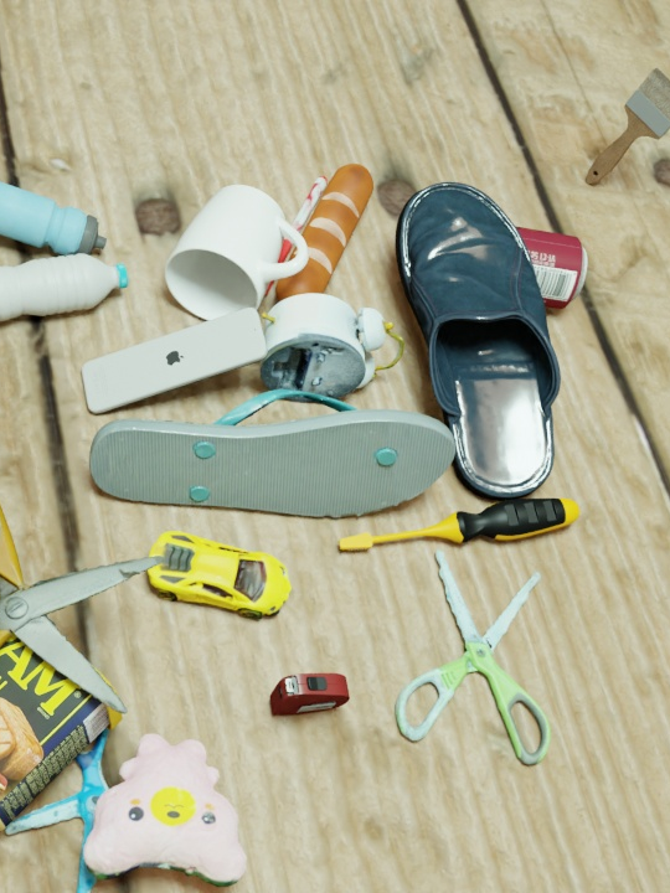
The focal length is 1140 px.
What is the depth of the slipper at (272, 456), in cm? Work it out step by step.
Opposite edges: (94, 435), (450, 465)
Physical span parallel to the image plane ≈ 26.8 cm
Apparent span = √((450 - 94)² + (465 - 435)²) = 357 px
Distance = focal length · physical span / apparent span = 1140 · 26.8 / 357 = 85.6 cm
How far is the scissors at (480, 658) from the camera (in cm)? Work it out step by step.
Opposite edges: (534, 573), (533, 765)
Physical span parallel to the image plane ≈ 14.1 cm
Apparent span = √((534 - 533)² + (765 - 573)²) = 192 px
Distance = focal length · physical span / apparent span = 1140 · 14.1 / 192 = 83.7 cm
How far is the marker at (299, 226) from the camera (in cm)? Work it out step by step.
Opposite edges: (323, 176), (268, 291)
Physical span parallel to the image plane ≈ 11.1 cm
Apparent span = √((323 - 268)² + (291 - 176)²) = 127 px
Distance = focal length · physical span / apparent span = 1140 · 11.1 / 127 = 99.6 cm
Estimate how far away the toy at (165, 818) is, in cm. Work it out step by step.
Opposite edges: (83, 856), (246, 856)
Physical span parallel to the image plane ≈ 10.4 cm
Apparent span = 246 - 83 = 163 px
Distance = focal length · physical span / apparent span = 1140 · 10.4 / 163 = 72.7 cm
